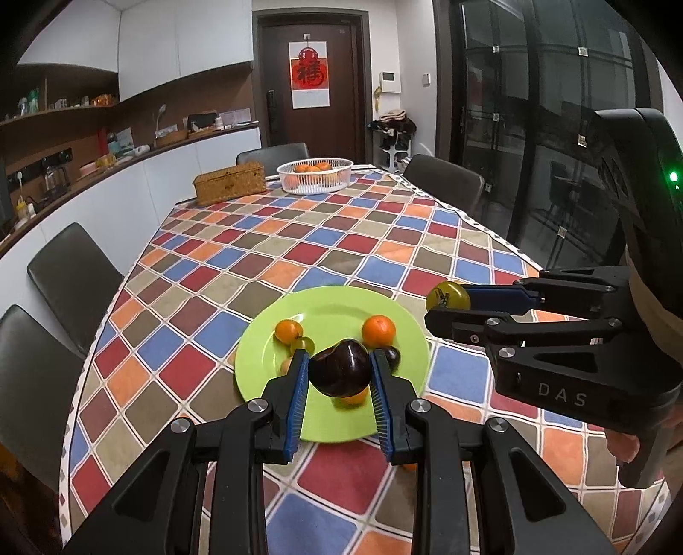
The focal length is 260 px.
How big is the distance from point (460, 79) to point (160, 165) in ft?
7.230

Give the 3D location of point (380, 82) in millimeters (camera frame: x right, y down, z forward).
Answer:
(360, -1792, 1720)

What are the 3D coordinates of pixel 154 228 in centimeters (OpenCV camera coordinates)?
(-132.6, -44.6, 151.3)

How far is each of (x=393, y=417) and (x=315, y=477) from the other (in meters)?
0.177

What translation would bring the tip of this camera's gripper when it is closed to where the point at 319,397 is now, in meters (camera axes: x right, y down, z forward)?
(-0.019, 0.074, 0.122)

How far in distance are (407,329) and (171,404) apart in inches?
11.80

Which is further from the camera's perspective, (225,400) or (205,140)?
(205,140)

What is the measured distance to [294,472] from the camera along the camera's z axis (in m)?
0.194

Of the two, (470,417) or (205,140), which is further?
(205,140)

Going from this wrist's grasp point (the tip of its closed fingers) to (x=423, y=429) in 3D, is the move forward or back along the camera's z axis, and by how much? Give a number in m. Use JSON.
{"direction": "back", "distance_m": 0.063}

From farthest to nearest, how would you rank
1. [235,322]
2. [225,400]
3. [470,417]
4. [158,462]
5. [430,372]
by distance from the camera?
1. [235,322]
2. [430,372]
3. [225,400]
4. [470,417]
5. [158,462]

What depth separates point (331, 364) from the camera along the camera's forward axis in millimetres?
106

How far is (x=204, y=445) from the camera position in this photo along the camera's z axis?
0.200 ft

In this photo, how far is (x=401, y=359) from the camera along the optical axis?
277mm

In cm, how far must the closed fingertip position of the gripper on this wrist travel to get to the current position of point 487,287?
10.1

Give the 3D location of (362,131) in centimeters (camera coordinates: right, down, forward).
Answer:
(21.2, -144.1, 205.8)

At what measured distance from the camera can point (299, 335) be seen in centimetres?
29.5

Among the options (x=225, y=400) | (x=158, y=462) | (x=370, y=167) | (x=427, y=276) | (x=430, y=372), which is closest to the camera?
(x=158, y=462)

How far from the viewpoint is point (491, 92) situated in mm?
1089

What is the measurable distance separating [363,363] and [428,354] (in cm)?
18.9

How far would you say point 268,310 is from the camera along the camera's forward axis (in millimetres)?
339

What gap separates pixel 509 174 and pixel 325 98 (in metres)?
1.642

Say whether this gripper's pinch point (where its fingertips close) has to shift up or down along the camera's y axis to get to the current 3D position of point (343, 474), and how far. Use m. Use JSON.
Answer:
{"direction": "down", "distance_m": 0.129}

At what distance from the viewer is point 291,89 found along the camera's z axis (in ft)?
5.680

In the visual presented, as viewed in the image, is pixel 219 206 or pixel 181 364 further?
pixel 219 206

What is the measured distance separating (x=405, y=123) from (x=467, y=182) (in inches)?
61.23

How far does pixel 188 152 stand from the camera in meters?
1.426
